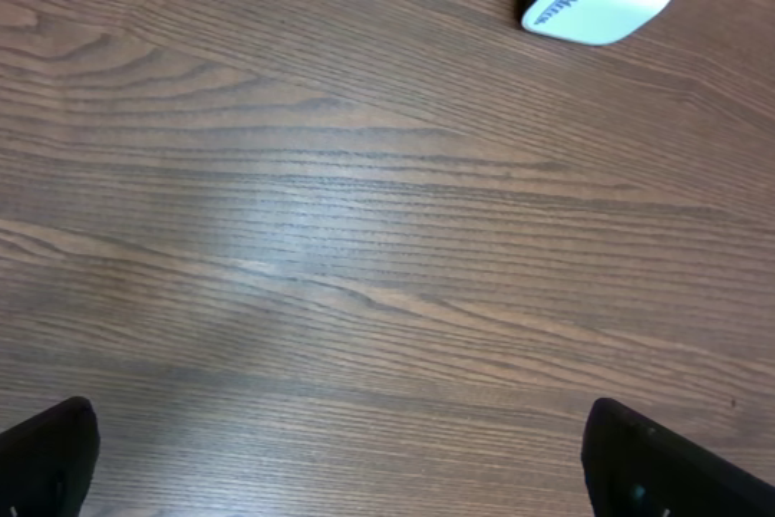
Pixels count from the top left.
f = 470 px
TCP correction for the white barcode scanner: 0.186 m to the right, then 0.079 m up
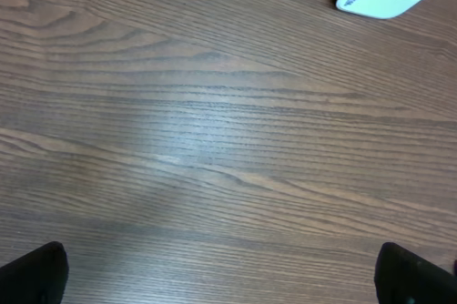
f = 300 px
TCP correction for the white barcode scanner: 0.181 m to the right, then 0.079 m up
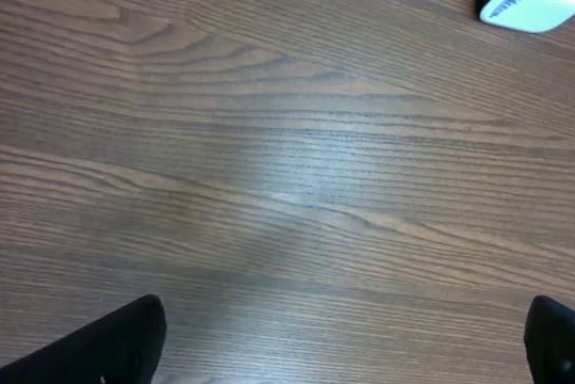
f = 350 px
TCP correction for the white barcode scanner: 0.188 m to the right, then 0.079 m up
